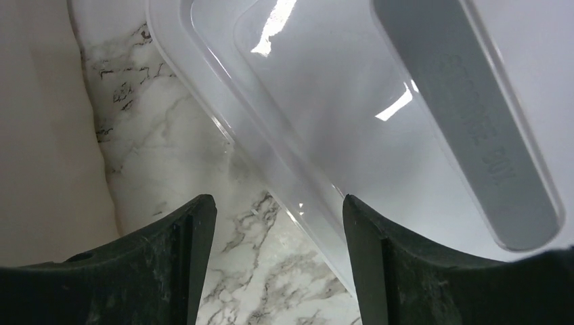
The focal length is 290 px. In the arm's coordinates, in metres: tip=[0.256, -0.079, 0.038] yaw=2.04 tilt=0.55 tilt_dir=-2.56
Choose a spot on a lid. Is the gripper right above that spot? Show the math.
Lid: pixel (389, 112)
Spot straight below the gripper: (283, 181)
Error right in the picture: about 0.057 m
Error up in the picture: about 0.042 m
Picture right, in the arm's axes = (cos(yaw), sin(yaw)) = (cos(2.04), sin(2.04)) = (-0.452, 0.892)
Picture up, in the arm's axes = (-sin(yaw), cos(yaw)) = (-0.892, -0.452)
Move = error right * picture right + error up * picture up = 0.057 * (-0.452, 0.892) + 0.042 * (-0.892, -0.452) = (-0.063, 0.032) m
Goal = tip + move = (0.256, -0.079) + (-0.063, 0.032) = (0.193, -0.047) m
Distance to move = sqrt((-0.063)^2 + 0.032^2) = 0.071 m
Lined up (within 0.02 m)? 0.071 >= 0.02, so no
